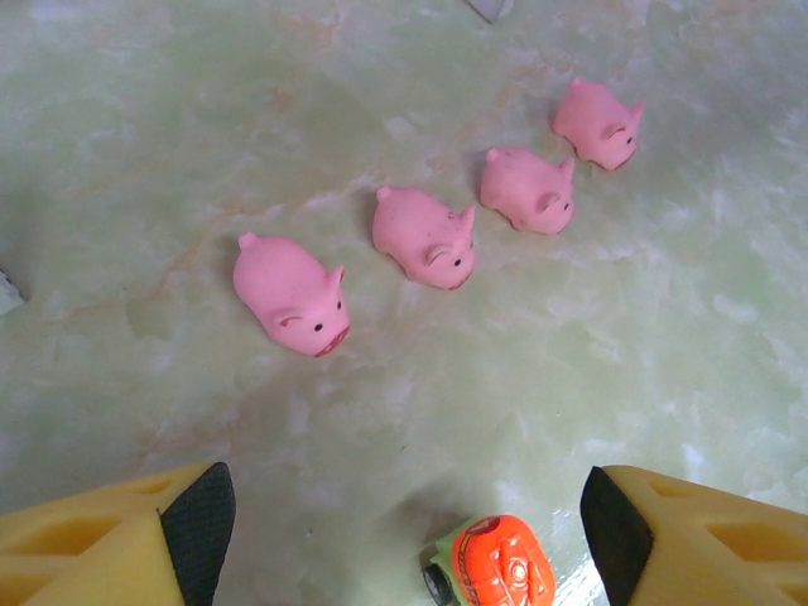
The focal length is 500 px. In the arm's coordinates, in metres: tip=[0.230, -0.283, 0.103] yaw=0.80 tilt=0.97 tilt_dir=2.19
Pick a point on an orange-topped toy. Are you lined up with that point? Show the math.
Orange-topped toy: at (493, 563)
Going straight down, the gripper lands at: (348, 490)
Offset right in the image ≈ 0.039 m
Offset up in the image ≈ -0.021 m
Image right, in the arm's axes = (cos(yaw), sin(yaw)) = (cos(0.80), sin(0.80)) = (0.697, 0.717)
Image up, in the arm's axes = (-sin(yaw), cos(yaw)) = (-0.717, 0.697)
Move = offset right · image right + offset up · image up = 0.039 · (0.697, 0.717) + (-0.021) · (-0.717, 0.697) = (0.042, 0.013) m
Target = tip + move = (0.230, -0.283) + (0.042, 0.013) = (0.272, -0.270) m
Length of the move = √(0.042² + 0.013²) = 0.044 m
Lined up (within 0.02 m)? 0.044 ≥ 0.02, so no
